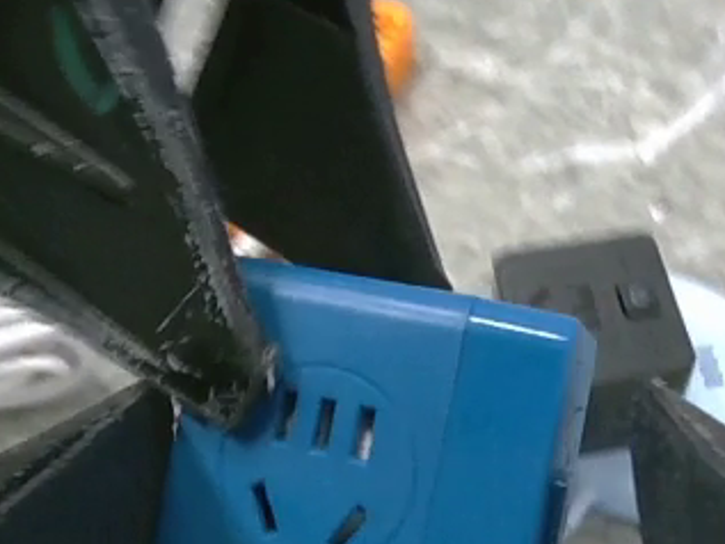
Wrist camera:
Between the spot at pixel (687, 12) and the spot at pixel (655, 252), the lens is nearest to the spot at pixel (655, 252).
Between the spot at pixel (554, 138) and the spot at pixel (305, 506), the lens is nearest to the spot at pixel (305, 506).
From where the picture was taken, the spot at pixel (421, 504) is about 130 mm away.
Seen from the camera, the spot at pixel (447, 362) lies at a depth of 131 mm.
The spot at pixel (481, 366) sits 130 mm from the camera.
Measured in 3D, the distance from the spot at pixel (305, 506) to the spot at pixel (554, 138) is 368 mm.
